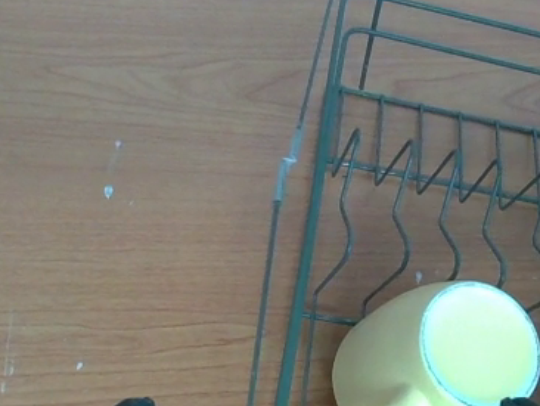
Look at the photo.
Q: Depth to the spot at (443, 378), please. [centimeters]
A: Approximately 22.9 centimeters.
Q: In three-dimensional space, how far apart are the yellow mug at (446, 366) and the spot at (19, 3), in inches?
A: Approximately 14.8 inches.
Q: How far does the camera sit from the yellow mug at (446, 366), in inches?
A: Approximately 9.1 inches.
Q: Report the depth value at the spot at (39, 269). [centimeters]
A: Approximately 35.3 centimeters.
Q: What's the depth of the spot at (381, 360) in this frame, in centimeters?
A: Approximately 25.9 centimeters.
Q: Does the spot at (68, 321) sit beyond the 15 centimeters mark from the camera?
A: Yes.
